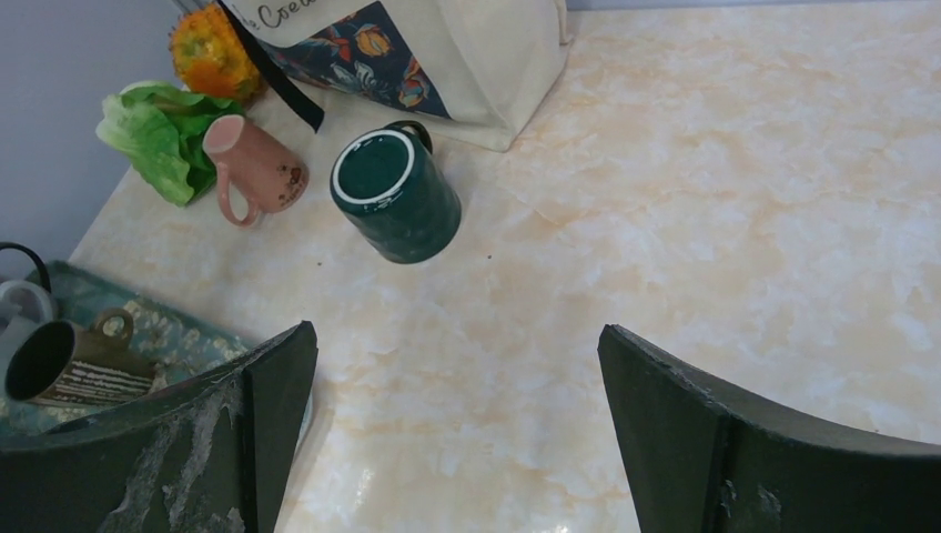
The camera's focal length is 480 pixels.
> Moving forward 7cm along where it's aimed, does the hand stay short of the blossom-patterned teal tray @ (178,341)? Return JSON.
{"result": true}
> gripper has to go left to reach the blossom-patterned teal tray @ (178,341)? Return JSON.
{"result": true}
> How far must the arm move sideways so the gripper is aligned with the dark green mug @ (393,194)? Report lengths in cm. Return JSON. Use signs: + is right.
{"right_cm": -5.2}
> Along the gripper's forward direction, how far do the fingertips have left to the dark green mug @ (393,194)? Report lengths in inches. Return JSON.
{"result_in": 7.5}
